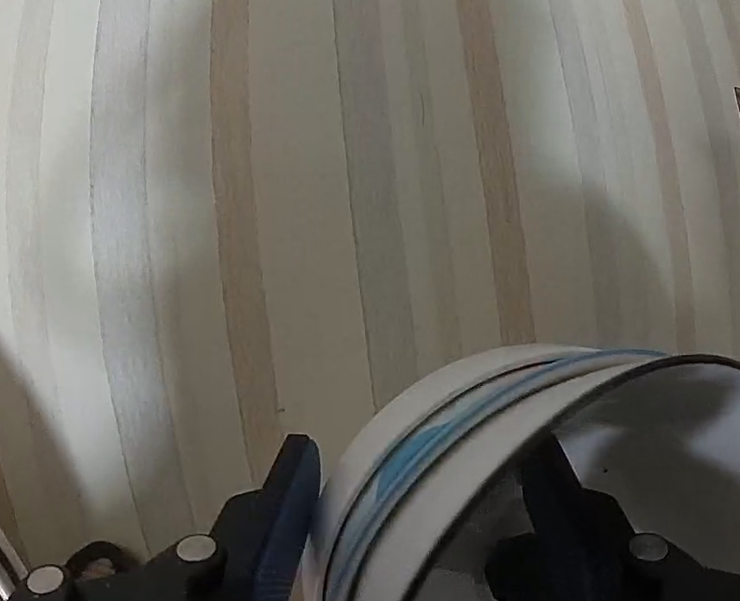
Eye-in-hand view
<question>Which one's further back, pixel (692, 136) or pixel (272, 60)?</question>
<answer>pixel (692, 136)</answer>
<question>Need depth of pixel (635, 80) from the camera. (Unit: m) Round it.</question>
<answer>0.18</answer>
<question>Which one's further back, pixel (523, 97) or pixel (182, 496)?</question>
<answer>pixel (523, 97)</answer>
